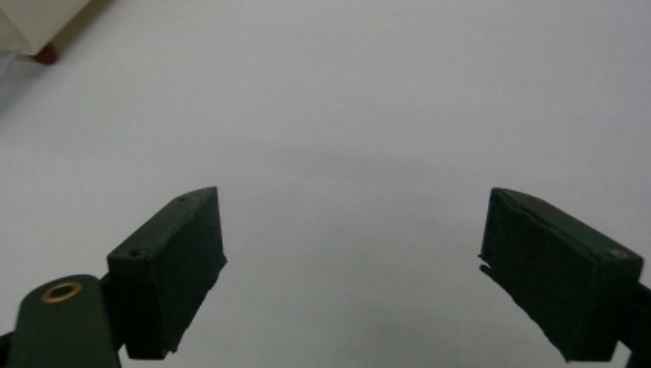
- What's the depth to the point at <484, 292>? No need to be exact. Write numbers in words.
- One hundred forty-two millimetres.
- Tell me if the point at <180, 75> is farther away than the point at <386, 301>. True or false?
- True.
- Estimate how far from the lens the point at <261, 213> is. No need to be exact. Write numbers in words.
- One hundred sixty-eight millimetres.
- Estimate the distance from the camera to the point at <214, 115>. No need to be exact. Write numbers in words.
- Two hundred eight millimetres.
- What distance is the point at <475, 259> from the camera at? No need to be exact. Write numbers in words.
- One hundred fifty-one millimetres.
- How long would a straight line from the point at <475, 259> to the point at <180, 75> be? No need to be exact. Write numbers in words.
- Two hundred seventeen millimetres.
